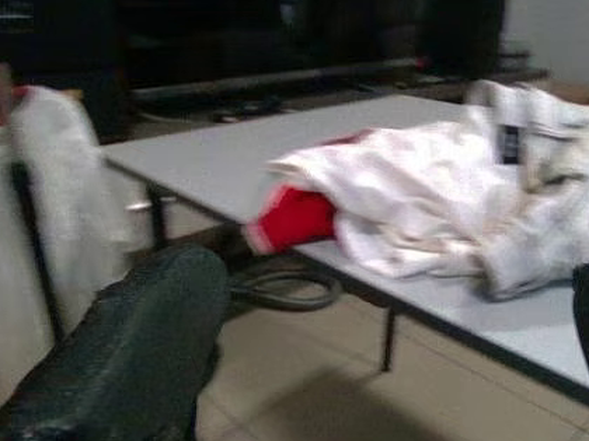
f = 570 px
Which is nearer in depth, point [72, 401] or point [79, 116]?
point [72, 401]
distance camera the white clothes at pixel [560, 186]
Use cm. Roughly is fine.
44
